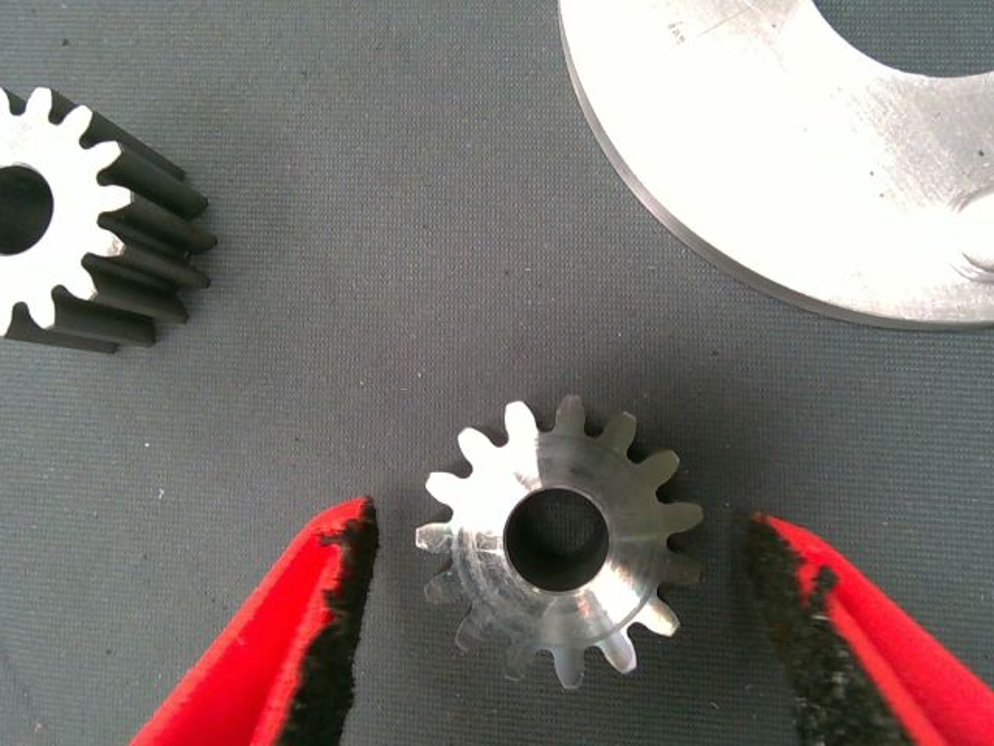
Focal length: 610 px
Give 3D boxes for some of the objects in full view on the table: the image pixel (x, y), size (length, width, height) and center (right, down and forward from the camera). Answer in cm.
long metal pinion gear: [592, 597]; [4.0, 4.0, 2.6]; [0.9, 2.4, 9.7] cm

